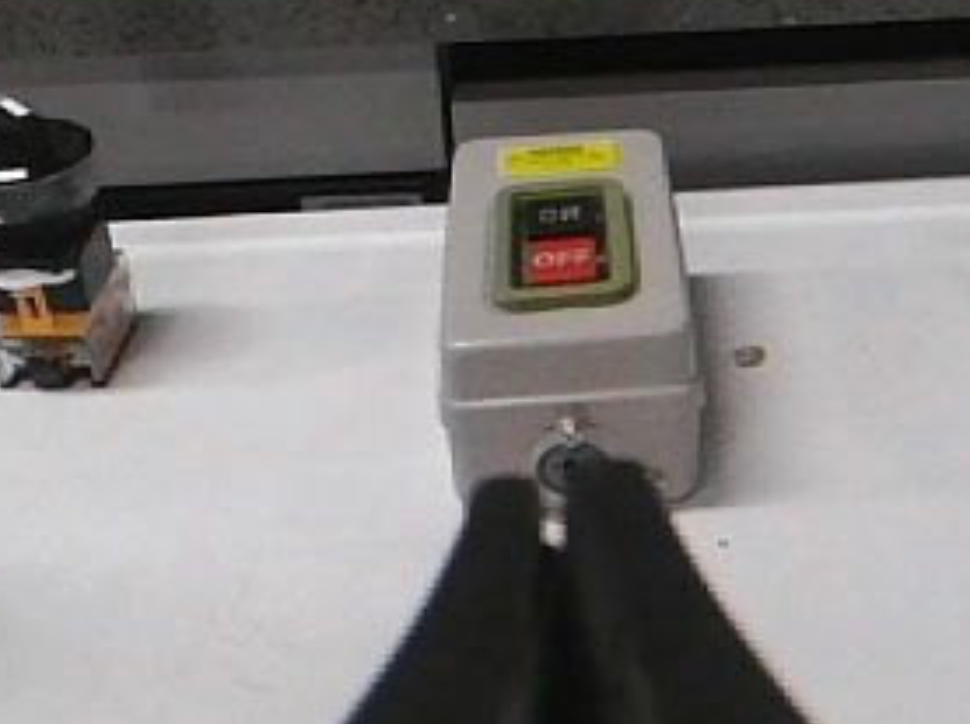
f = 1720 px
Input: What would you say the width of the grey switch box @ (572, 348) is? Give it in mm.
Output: 56 millimetres
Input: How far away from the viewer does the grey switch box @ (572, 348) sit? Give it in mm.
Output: 375 millimetres
